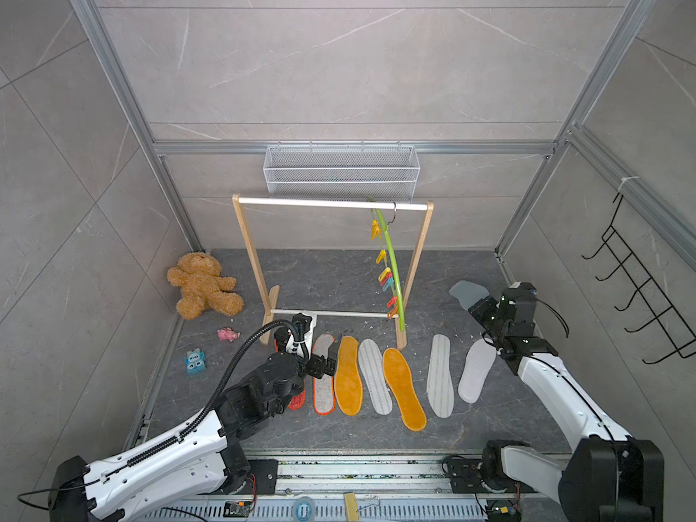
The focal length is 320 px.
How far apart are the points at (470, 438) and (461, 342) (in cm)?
27.6
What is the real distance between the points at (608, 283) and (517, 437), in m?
0.455
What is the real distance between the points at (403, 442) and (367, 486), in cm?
13.7
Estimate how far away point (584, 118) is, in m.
0.863
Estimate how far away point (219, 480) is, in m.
0.611
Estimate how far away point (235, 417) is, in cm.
52.0
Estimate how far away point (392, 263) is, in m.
0.732
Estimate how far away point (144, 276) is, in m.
0.930
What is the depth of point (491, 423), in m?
0.834
